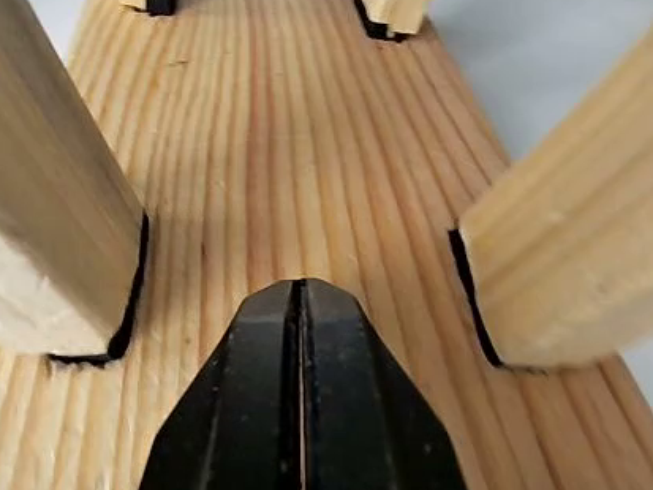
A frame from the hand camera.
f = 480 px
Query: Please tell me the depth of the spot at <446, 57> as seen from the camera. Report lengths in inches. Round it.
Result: about 9 inches
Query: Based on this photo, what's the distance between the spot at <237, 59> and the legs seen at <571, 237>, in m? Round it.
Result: about 0.14 meters
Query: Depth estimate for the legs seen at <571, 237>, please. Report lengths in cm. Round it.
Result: about 10 centimeters
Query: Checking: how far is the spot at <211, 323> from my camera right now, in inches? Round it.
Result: about 4 inches
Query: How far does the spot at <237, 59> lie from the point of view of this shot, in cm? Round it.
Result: about 18 centimeters
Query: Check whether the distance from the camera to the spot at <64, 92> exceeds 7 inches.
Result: nope
